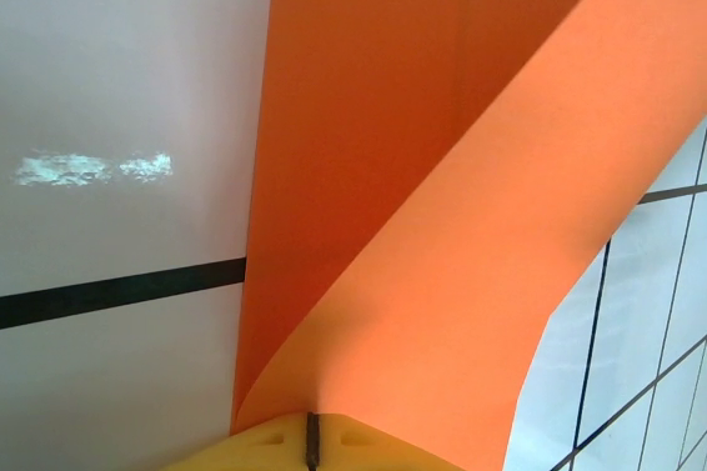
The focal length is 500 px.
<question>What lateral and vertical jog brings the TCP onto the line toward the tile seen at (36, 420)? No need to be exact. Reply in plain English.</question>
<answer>You'd go 36 millimetres to the left and 25 millimetres up.</answer>
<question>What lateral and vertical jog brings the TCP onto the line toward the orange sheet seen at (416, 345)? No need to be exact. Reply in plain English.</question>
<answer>You'd go 23 millimetres to the right and 5 millimetres up.</answer>
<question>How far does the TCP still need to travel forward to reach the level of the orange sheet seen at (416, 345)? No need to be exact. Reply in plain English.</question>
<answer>That'd be 22 millimetres.</answer>
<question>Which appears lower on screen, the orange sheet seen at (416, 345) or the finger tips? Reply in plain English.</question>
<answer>In the shot, the finger tips appear lower than the orange sheet seen at (416, 345).</answer>
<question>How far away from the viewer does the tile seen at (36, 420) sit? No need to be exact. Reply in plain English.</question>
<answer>It's 64 millimetres away.</answer>
